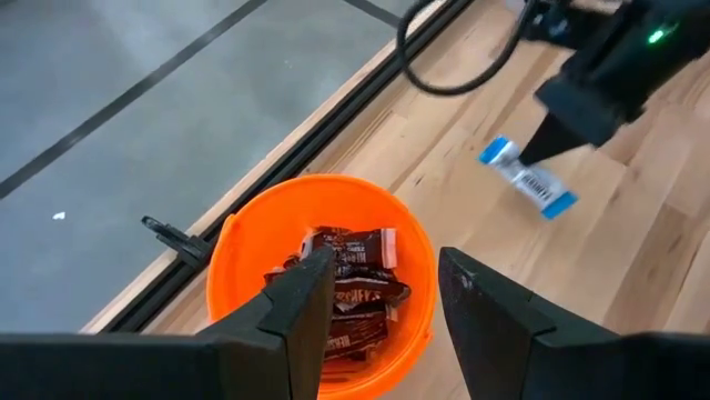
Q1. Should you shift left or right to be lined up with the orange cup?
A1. left

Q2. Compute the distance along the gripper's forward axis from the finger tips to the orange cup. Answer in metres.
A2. 0.166

